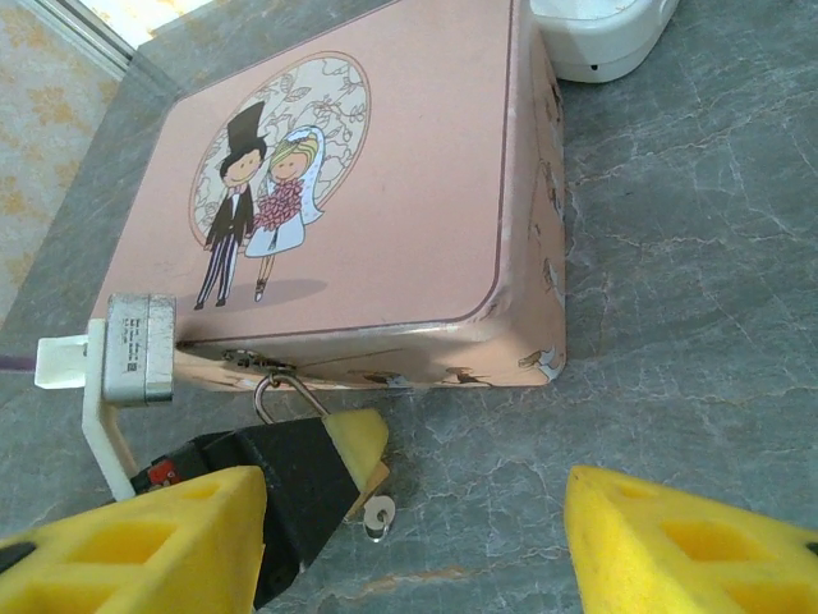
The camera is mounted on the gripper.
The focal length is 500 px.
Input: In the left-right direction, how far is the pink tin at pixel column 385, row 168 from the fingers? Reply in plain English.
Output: Looks like 12 mm to the left.
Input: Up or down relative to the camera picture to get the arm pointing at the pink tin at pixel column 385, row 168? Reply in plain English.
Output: Go up.
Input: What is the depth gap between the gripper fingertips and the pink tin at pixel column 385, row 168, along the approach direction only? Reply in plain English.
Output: Around 138 mm to go.
